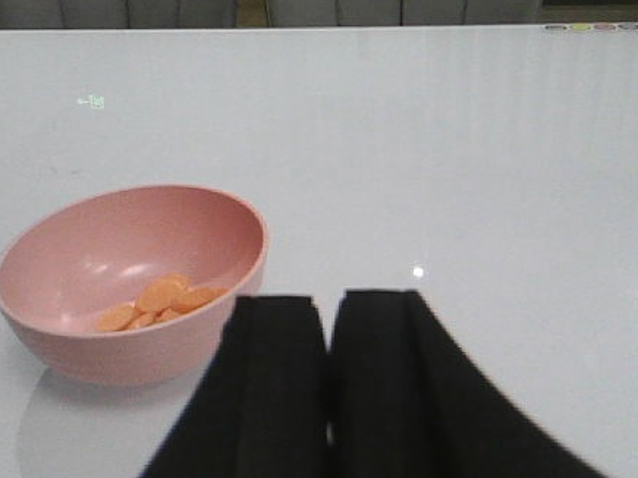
**Question:** Along the line the hand is pointing, how far ahead of the fingertips does the bowl at <85, 261> lie?
A: 26 cm
B: 17 cm
C: 7 cm
D: 11 cm
**Answer:** A

**Question:** left or right to line up w/ the bowl at <85, 261>?
A: right
B: left
**Answer:** B

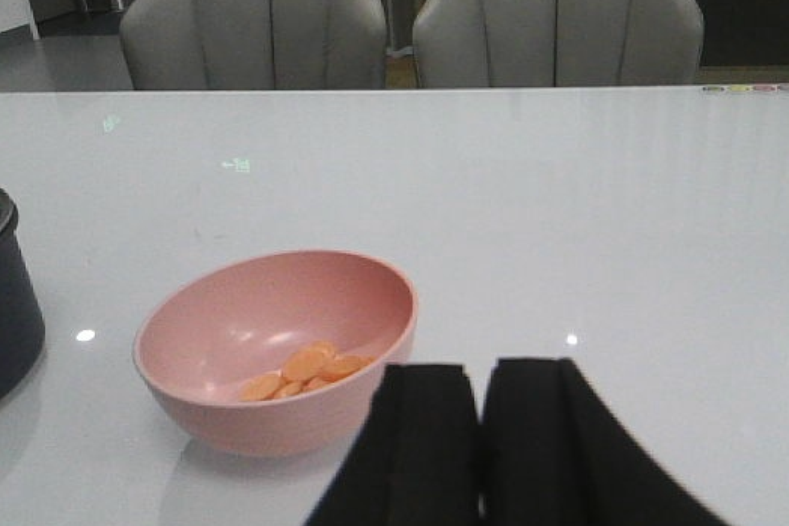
**Question:** Along the line the hand is pointing, how far ahead of the fingertips does the bowl at <228, 329> lie?
A: 9 cm
B: 18 cm
C: 13 cm
D: 26 cm
**Answer:** D

**Question:** left or right to line up w/ the bowl at <228, 329>?
A: right
B: left
**Answer:** B

